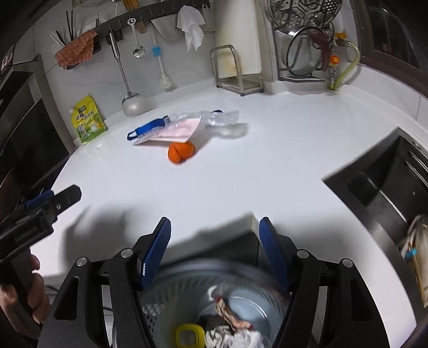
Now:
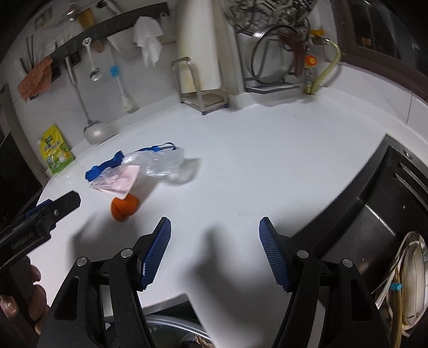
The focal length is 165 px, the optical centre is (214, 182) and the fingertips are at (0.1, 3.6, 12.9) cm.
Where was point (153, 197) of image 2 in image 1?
[208, 147]
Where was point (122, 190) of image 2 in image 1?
[183, 135]
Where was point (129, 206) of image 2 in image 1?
[188, 150]
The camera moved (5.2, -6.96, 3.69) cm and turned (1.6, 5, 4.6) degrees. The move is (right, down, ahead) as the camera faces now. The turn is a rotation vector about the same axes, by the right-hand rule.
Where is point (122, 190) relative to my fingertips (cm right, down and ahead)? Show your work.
Match in image 1: (183, 135)
Lens distortion: significant, but it mostly cancels in the depth
With the camera's turn undone = (183, 135) rotated by (-1.6, -5, -4.6) degrees = (165, 142)
Parallax in y = 142 − 190 = -48 px
Pixels from centre = 142 − 182 = -40 px
Depth = (focal length × move down − pixels from centre × move ahead) / parallax = (165 × (-6.96) − (-40) × 3.69) / (-48) = (-1148.4 − (-147.6)) / (-48) = -1000.8 / (-48) = 20.8 cm
Right of the camera ≈ -13.1 cm
Down from the camera ≈ 1.1 cm
From the fingertips = (right, down, depth) − fingertips = (-13.1, 1.1, 20.8) − (0.1, 3.6, 12.9) = (-13.2, -2.5, 7.9) cm
Between the fingers? no
